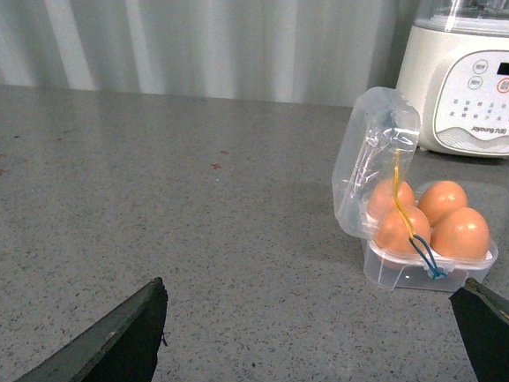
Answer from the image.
Operator: The top egg @ (446,196) is on the left or the right of the end effector?
Robot: right
Operator: What depth does the camera see the top egg @ (446,196) at? Give it in centimeters. Digits only.
Robot: 29.2
